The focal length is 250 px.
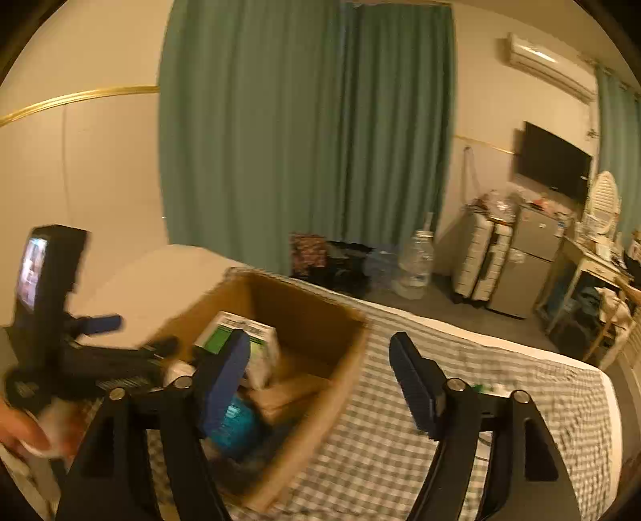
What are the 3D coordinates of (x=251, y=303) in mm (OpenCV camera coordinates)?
(-122, 62, 424)

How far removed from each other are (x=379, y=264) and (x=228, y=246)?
1.006m

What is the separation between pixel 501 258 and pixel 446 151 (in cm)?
90.0

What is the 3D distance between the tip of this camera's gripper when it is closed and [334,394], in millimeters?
132

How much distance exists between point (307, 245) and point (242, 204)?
78.4 centimetres

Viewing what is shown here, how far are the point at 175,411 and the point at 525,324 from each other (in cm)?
211.0

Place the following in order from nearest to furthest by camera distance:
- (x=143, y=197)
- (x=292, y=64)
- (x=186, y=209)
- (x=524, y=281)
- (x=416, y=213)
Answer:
(x=143, y=197), (x=186, y=209), (x=292, y=64), (x=524, y=281), (x=416, y=213)

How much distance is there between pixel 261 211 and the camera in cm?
124.2

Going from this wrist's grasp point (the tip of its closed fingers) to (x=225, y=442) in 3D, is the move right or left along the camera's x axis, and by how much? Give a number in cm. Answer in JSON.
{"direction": "left", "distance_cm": 11.7}

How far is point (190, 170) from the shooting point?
809 millimetres

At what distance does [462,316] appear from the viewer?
147.2 centimetres

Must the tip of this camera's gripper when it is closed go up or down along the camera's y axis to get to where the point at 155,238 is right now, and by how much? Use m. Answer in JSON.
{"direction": "up", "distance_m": 0.139}

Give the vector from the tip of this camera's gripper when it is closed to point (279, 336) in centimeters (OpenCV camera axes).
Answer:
(-7.4, 8.5, 29.8)

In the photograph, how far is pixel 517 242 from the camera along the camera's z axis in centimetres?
124.2

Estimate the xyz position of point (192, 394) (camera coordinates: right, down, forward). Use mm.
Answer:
(-46, 45, 71)

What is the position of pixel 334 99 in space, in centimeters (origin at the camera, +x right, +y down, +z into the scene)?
(11.2, -135.6, 165.4)

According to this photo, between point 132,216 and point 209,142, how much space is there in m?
0.442

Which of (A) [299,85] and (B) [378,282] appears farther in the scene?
(B) [378,282]

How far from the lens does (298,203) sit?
1.689 m

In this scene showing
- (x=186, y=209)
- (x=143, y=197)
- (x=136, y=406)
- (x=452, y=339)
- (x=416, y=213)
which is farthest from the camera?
(x=416, y=213)

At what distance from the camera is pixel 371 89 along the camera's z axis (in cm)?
164.3

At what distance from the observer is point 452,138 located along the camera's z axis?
4.950 feet

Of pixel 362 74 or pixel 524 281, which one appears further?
pixel 362 74

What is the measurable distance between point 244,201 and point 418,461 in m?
1.139

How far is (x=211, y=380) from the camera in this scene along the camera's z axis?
7.9 centimetres

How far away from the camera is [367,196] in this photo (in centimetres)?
205.6

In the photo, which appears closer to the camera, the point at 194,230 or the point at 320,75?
the point at 194,230
